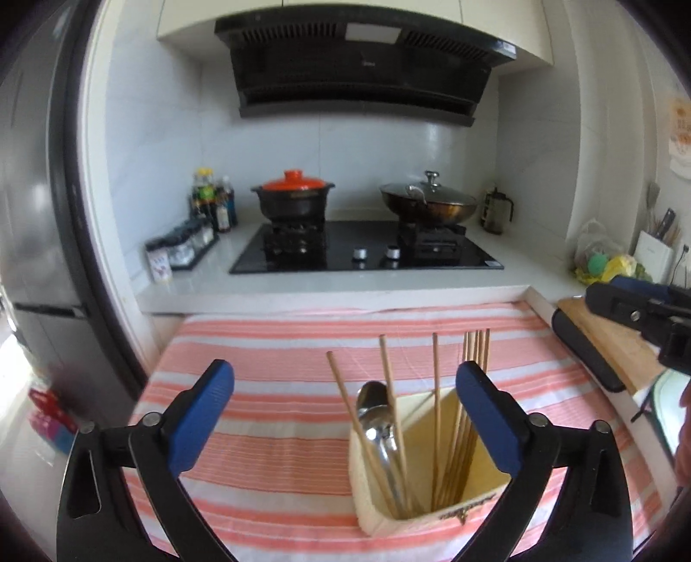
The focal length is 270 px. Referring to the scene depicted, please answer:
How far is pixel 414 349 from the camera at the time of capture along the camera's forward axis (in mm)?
489

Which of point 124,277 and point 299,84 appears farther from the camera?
point 299,84

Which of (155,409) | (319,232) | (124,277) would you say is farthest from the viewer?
(319,232)

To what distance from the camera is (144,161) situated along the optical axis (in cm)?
52.5

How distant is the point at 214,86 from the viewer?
2.486 ft

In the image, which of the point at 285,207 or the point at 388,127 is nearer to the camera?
the point at 285,207

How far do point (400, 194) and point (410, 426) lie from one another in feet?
2.02

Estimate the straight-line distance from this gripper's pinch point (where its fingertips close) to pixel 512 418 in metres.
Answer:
0.09

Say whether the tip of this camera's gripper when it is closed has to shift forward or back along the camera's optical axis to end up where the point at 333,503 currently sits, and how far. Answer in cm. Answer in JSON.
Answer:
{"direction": "forward", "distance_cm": 10.8}

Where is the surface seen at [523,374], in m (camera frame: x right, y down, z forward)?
(0.341, 0.166, 0.402)

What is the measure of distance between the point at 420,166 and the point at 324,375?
3.048 feet

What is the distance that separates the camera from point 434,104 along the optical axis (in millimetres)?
791

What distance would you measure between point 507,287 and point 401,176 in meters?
0.64

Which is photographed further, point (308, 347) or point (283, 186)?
point (283, 186)

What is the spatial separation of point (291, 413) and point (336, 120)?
98.5 cm

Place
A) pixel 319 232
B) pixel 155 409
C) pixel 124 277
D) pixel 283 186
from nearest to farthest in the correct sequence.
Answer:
pixel 155 409
pixel 124 277
pixel 283 186
pixel 319 232

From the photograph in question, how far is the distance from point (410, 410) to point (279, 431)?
0.19 m

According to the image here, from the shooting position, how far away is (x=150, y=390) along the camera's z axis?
1.175 ft

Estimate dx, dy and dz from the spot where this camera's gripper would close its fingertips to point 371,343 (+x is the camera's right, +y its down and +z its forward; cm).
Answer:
(5.4, 7.4, 37.4)

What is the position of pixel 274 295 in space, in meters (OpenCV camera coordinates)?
(-0.147, 0.020, 0.554)

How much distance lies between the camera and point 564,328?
0.45 meters

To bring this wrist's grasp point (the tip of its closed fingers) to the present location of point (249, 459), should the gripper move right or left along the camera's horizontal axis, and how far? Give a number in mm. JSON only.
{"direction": "left", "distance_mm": 124}

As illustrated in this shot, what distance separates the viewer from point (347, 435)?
330 millimetres

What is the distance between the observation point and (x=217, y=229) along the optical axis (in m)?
0.91

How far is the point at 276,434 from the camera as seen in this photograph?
0.32m

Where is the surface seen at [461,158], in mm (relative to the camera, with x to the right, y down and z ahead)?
(511, -554, 978)

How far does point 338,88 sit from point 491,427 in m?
0.98
